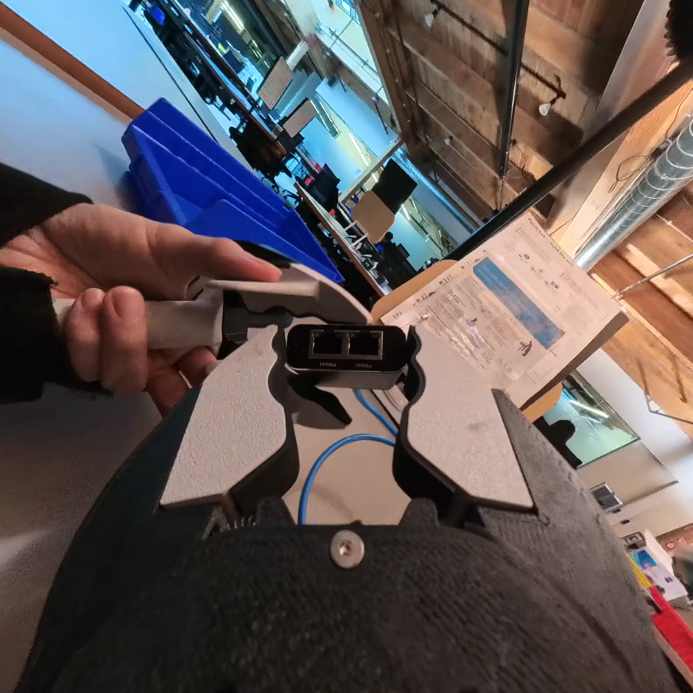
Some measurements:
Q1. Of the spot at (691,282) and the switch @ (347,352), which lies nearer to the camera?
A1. the switch @ (347,352)

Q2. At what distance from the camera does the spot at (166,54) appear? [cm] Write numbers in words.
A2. one hundred fourteen centimetres

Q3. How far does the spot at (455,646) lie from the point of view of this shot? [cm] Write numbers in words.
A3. four centimetres

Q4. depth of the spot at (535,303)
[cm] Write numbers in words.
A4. fifty-eight centimetres

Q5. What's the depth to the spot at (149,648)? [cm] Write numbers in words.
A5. four centimetres

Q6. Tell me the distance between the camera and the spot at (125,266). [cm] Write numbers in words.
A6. fifteen centimetres

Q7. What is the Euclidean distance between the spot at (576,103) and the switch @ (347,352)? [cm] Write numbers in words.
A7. four hundred eighty-eight centimetres

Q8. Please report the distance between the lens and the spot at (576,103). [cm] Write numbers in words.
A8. three hundred twenty-five centimetres

